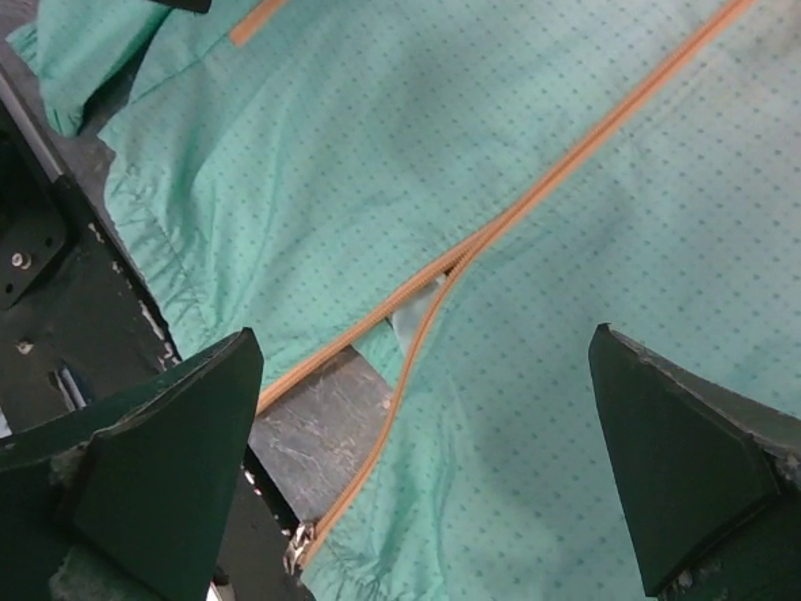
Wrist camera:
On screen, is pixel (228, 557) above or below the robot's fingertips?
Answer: Below.
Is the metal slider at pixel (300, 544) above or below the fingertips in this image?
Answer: Below.
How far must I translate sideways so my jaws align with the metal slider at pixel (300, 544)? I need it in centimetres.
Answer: 5.7 cm to the left.
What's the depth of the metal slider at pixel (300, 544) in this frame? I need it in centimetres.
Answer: Around 26.4 cm.
